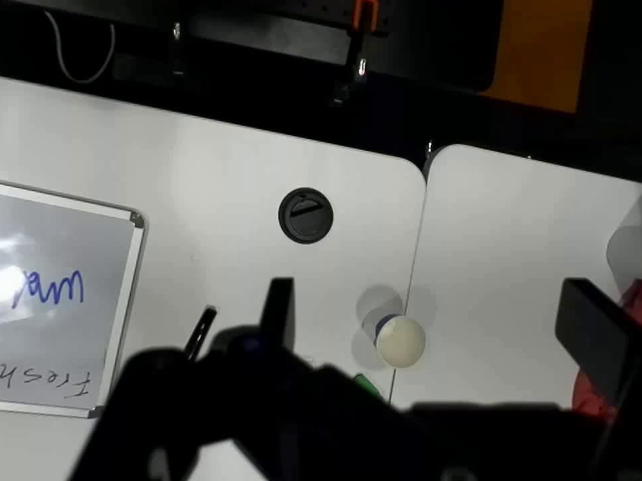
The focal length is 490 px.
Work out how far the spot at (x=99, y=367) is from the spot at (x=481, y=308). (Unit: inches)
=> Approximately 22.6 in
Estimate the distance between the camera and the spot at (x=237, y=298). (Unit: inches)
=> Approximately 27.2 in
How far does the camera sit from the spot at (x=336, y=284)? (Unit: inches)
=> Approximately 28.6 in
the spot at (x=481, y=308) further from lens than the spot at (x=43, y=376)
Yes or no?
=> Yes
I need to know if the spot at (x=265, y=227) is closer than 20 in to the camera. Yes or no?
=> No
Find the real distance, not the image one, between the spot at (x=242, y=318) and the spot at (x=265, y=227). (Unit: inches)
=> Approximately 5.3 in
